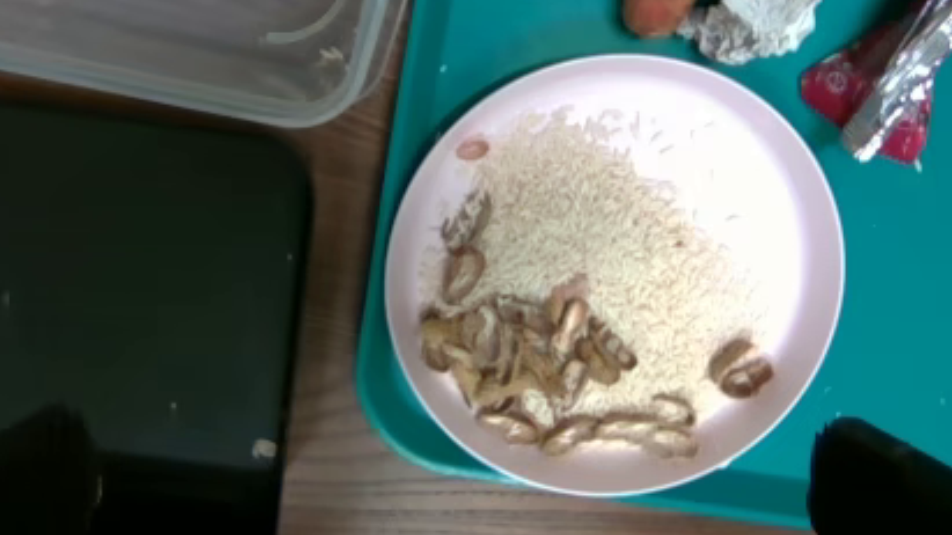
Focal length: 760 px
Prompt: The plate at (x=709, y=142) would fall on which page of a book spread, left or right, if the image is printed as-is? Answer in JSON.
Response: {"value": "right"}

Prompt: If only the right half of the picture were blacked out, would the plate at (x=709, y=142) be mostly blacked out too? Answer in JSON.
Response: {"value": "yes"}

